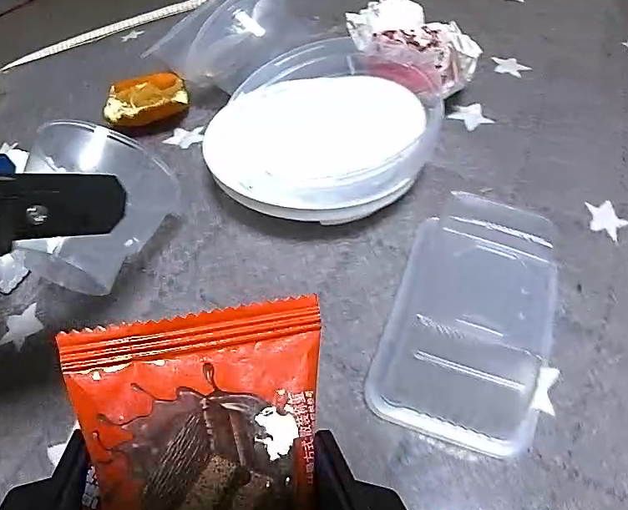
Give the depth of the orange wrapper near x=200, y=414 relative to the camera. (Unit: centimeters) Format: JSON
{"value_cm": 9.6}
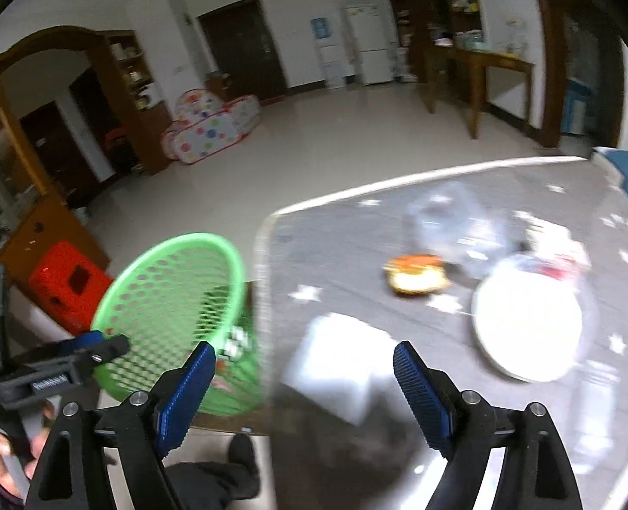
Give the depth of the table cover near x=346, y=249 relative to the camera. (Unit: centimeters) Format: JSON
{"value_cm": 26.4}
